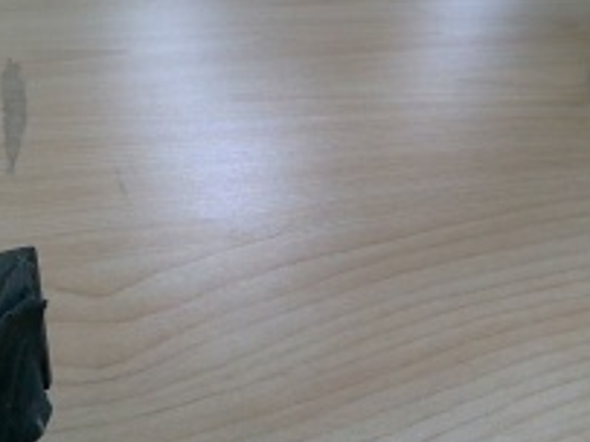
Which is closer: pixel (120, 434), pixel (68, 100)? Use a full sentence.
Of pixel (120, 434) and pixel (68, 100), the camera is closer to pixel (120, 434).
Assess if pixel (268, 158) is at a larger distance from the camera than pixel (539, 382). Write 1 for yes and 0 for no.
1
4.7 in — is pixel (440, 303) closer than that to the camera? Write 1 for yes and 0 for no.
0
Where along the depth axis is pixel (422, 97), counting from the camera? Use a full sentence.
Pixel (422, 97) sits 12 in from the camera.
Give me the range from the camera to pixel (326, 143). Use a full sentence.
The image puts pixel (326, 143) at a depth of 10 in.
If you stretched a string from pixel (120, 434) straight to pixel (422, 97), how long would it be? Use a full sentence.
As the crow flies, pixel (120, 434) to pixel (422, 97) is 8 in.
